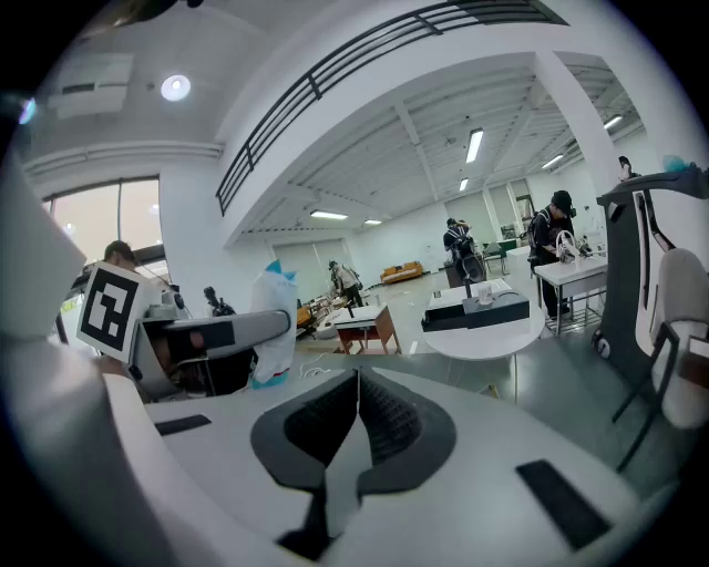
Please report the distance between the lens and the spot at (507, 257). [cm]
330 centimeters
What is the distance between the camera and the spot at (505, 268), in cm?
383 centimeters
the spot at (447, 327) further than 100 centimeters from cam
no
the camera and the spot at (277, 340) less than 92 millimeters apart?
no
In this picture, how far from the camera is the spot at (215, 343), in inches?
4 inches
